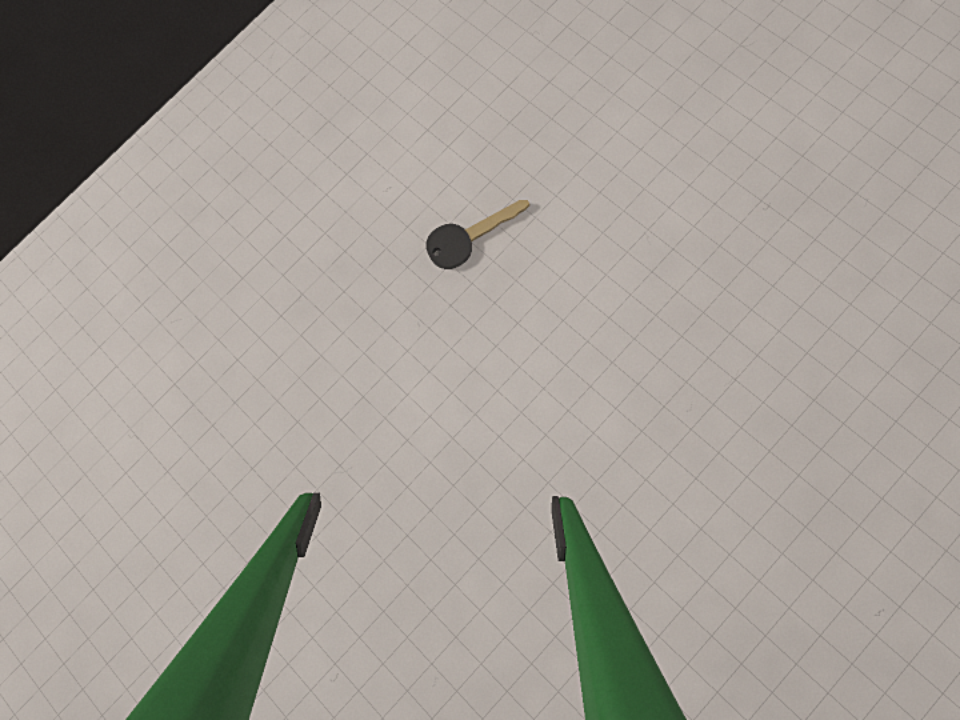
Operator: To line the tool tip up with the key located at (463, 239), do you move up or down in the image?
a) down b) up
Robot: b
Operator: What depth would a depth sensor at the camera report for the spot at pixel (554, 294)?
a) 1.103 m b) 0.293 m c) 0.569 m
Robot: b
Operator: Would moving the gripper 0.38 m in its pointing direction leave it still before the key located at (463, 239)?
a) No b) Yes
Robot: a
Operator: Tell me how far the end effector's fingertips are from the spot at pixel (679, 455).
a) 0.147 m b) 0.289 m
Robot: a
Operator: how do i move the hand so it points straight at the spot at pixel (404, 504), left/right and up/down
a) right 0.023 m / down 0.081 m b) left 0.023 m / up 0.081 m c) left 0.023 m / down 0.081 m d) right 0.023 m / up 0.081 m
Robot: c
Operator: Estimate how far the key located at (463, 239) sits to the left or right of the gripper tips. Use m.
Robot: Right 0.002 m.
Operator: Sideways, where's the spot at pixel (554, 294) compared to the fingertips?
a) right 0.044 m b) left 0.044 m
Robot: a
